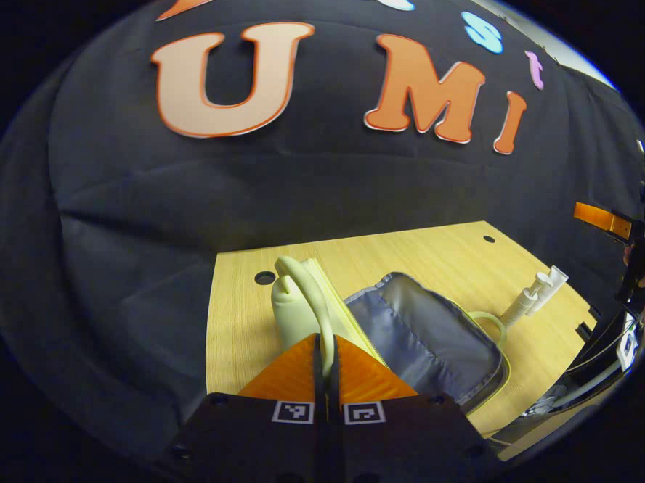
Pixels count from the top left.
Of the surface at (455, 98) and the surface at (442, 145), is the latter farther from the camera? Yes.
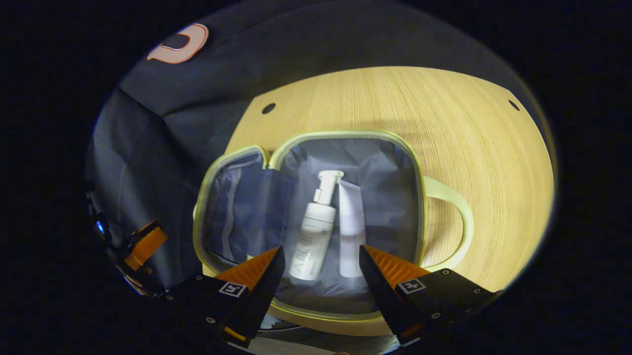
Of the surface at (221, 127) and the surface at (411, 110), is the latter farther from the camera? No.
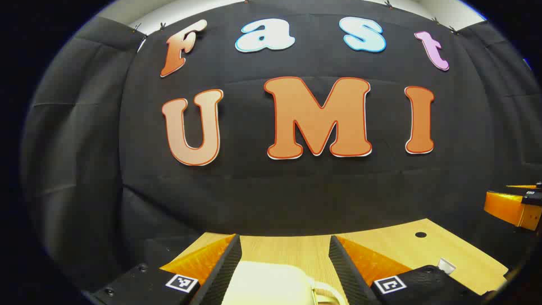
Of the surface at (234, 78) and the surface at (153, 217), is the latter farther from the camera? Yes.
